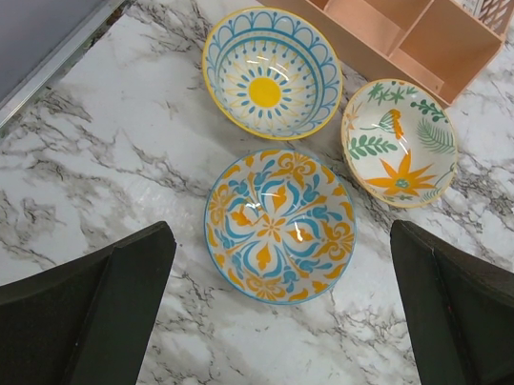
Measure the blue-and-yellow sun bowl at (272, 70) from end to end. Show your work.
Actual span ≈ 12.2 cm
Edges: (220, 21), (323, 124)
Apparent span = sqrt((323 - 220)^2 + (124 - 21)^2) = 146 px
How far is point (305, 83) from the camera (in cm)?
36.0
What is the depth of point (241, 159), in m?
0.290
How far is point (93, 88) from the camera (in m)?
0.321
